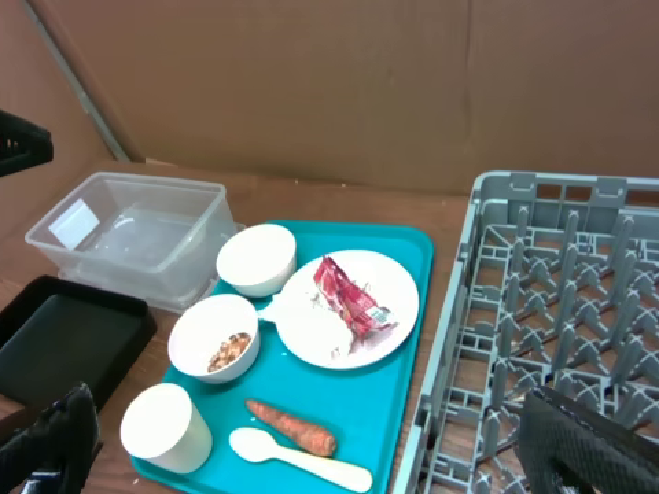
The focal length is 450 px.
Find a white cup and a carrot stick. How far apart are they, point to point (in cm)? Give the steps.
White cup: pixel (165, 431), depth ≈ 44.7 cm
Carrot stick: pixel (315, 439), depth ≈ 45.9 cm
Difference across the image ≈ 15.2 cm
Depth difference = 45.9 − 44.7 = 1.2 cm
Distance = √(difference across the image² + depth difference²) = √(15.2² + 1.2²) = 15.2 cm
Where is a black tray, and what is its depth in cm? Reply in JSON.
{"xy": [67, 336], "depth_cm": 68.9}
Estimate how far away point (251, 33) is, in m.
0.65
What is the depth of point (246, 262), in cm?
67.7
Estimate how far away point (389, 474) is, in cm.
43.2
